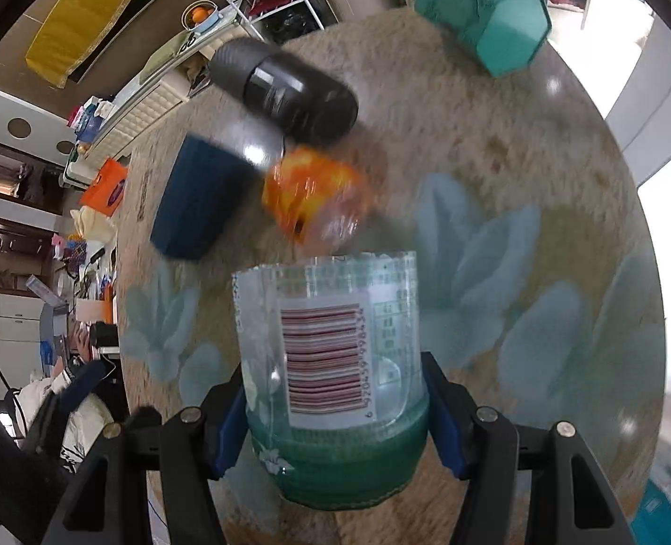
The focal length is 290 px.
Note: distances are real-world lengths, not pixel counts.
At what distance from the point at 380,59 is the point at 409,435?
0.334 meters

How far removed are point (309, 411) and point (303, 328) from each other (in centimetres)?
2.1

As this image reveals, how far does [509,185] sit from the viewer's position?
0.634 ft

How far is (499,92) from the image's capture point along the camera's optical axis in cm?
20.2

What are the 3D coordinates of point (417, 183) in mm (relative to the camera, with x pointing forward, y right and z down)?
(221, 66, -73)

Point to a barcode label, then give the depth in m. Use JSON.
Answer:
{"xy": [332, 367], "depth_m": 0.063}

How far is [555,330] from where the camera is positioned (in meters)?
0.167

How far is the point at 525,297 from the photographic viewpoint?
180 millimetres

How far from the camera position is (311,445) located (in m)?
0.063

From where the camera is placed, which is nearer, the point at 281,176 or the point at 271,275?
the point at 271,275

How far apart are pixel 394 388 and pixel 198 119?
0.426 m

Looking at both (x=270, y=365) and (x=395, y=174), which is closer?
(x=270, y=365)

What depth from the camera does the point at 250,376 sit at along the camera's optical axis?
7.3 centimetres

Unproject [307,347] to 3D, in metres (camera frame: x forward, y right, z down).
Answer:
(0.063, -0.006, 0.017)

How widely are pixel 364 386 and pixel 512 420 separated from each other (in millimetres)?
184

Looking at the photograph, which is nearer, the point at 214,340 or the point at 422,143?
the point at 422,143

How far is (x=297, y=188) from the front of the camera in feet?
0.651

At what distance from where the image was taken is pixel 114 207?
71.0 centimetres
